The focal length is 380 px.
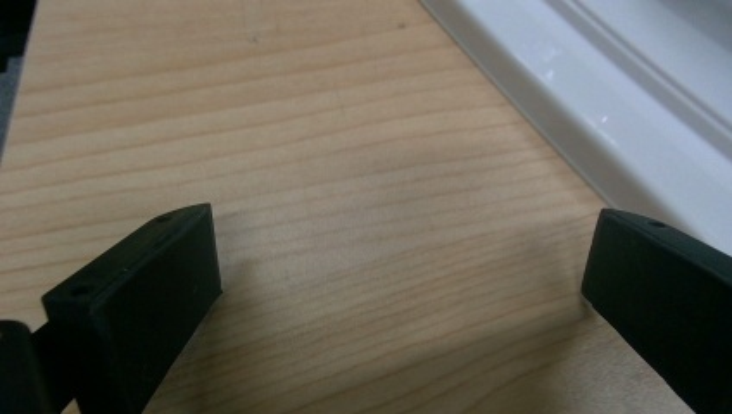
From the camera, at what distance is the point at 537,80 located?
128 mm

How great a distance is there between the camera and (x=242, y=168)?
115mm

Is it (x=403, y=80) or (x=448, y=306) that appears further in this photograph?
(x=403, y=80)

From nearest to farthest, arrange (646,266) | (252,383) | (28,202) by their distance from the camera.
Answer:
(646,266), (252,383), (28,202)

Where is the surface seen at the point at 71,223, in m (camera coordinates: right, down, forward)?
(-0.086, 0.005, 0.108)

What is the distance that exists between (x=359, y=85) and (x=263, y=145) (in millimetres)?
39

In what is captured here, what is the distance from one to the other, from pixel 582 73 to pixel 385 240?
0.093 meters

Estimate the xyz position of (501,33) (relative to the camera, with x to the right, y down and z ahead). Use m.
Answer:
(0.050, -0.064, 0.138)

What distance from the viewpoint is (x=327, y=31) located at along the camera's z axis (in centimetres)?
13.9

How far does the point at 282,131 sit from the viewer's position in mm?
121

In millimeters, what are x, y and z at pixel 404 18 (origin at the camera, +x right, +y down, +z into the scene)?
(15, -72, 142)

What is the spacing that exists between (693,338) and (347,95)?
4.21 inches

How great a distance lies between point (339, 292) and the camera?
100mm

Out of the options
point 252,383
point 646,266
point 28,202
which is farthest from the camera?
point 28,202

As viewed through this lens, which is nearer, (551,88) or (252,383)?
(252,383)

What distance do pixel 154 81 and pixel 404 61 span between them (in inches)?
3.47

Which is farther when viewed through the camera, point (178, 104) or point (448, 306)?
point (178, 104)

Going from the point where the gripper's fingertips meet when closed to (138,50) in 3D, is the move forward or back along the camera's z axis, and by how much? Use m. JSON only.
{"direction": "forward", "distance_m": 0.023}

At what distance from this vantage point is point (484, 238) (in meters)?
0.106

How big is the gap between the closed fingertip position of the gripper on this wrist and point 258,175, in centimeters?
4.6

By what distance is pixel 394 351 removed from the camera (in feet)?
0.307

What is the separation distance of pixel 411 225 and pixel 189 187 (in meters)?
0.067

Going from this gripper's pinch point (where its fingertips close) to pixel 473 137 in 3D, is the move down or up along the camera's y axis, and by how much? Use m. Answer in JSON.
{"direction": "up", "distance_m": 0.030}

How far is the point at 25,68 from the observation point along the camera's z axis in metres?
0.132

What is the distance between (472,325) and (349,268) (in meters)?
0.035

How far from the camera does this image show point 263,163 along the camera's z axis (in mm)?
116

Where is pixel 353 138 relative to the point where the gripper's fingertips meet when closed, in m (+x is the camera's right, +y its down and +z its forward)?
(-0.014, -0.029, 0.006)
